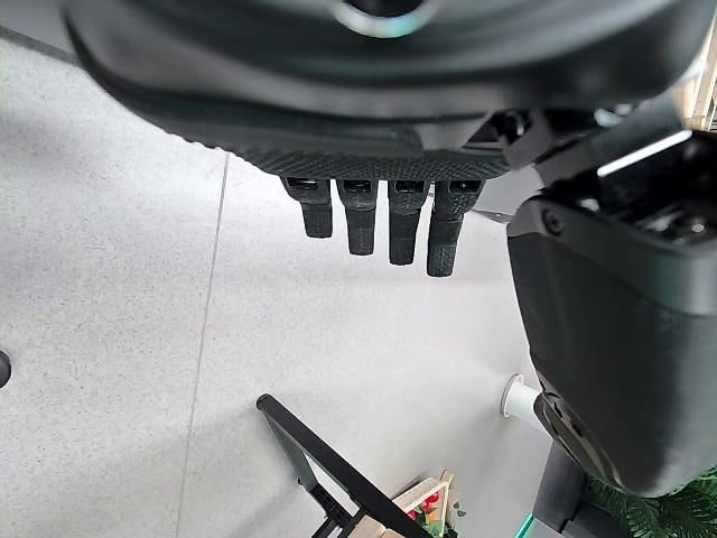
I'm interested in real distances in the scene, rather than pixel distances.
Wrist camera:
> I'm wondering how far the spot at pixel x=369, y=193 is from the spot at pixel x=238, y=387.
about 59.4 centimeters
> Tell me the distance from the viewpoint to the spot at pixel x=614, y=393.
about 6.3 centimeters
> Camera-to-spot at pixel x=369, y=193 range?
about 13.5 centimeters
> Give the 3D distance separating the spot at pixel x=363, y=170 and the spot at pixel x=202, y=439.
about 66.0 centimeters
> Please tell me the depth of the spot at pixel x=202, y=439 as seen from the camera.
about 58.9 centimeters
